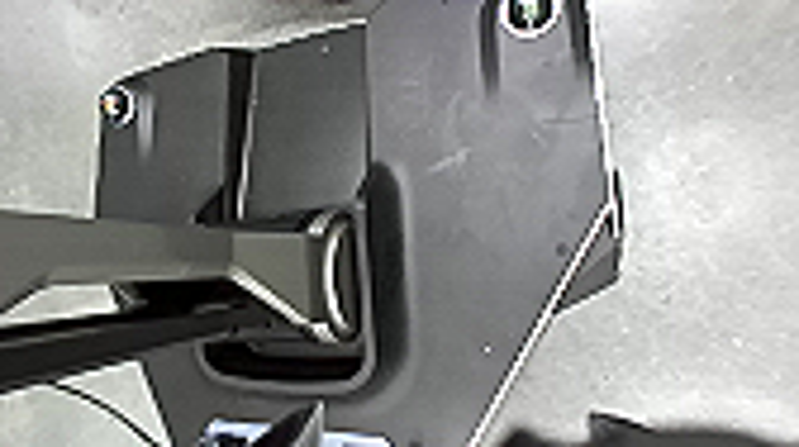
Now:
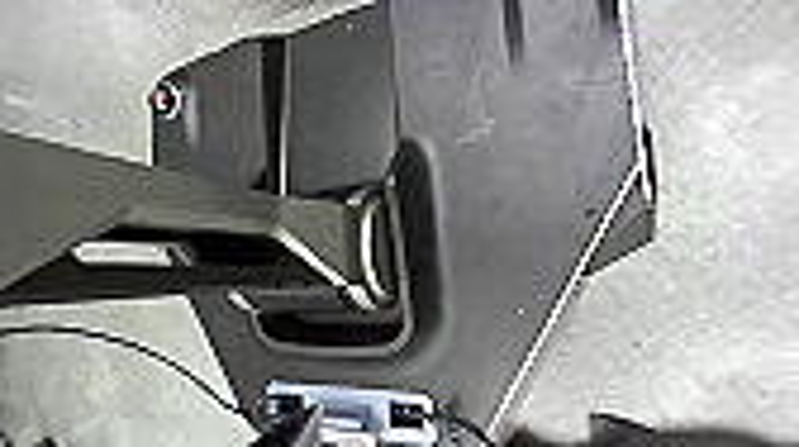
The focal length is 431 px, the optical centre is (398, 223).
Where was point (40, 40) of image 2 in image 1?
out of view
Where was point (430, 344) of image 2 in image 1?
[392, 382]
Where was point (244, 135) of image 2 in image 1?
[203, 148]
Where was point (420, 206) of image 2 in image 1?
[388, 234]
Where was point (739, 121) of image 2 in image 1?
[690, 172]
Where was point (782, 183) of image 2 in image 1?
[728, 232]
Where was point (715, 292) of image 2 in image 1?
[668, 336]
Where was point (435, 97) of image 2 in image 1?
[409, 123]
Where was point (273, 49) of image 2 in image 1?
[240, 63]
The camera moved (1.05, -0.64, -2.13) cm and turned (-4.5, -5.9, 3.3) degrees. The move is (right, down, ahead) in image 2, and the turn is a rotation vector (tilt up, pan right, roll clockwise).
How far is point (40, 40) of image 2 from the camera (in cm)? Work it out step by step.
Same point in image 1: out of view, so can't triangulate
Depth ≈ 122.6 cm
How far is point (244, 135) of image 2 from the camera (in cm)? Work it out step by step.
Same point in image 1: (203, 148)
Lens distortion: small
Without the rotation = (203, 148) rotated by (4.5, 5.9, -3.3) degrees = (247, 126)
Shift in y = 126 − 135 = -9 px, too small to triangulate
Depth ≈ 57.6 cm
